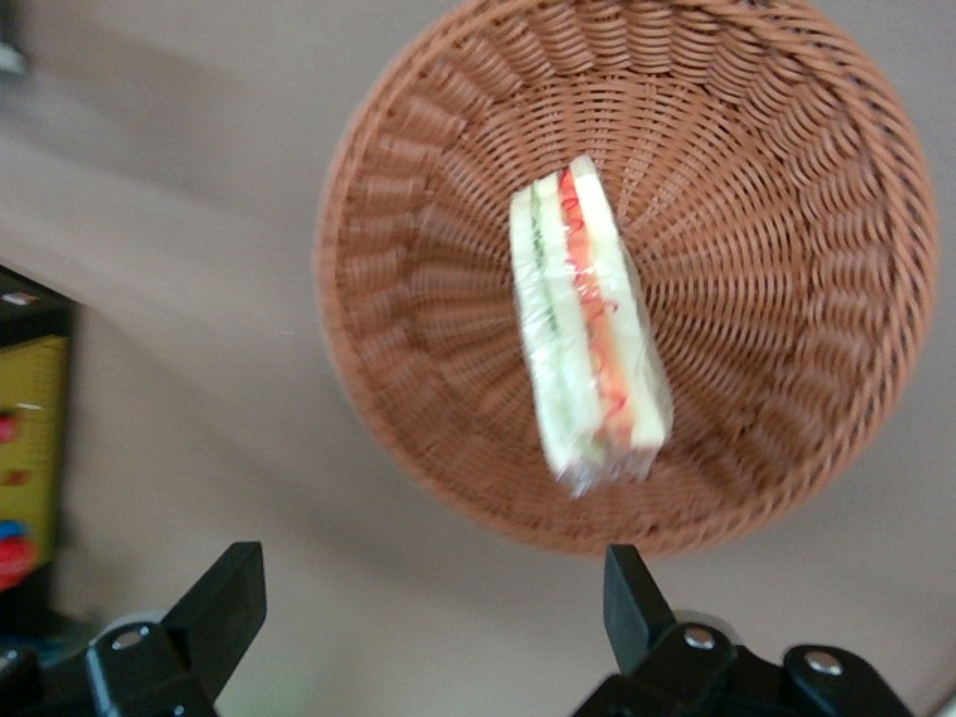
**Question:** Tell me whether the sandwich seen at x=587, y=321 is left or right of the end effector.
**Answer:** right

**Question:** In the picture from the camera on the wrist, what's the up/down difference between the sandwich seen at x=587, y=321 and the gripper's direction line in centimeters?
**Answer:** up by 5.7

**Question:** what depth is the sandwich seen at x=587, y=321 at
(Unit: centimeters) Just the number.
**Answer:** 24.4

